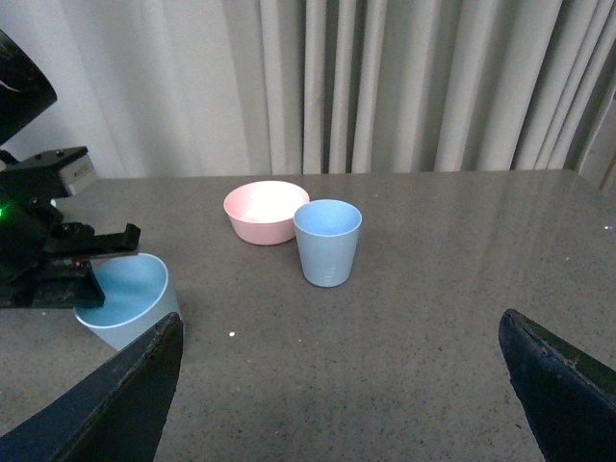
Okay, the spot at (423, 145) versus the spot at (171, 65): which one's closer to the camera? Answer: the spot at (171, 65)
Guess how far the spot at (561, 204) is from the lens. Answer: 614mm
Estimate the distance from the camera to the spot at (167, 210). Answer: 614mm
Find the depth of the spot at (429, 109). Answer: 674mm
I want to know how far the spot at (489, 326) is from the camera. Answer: 397mm
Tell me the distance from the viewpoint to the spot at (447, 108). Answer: 664mm
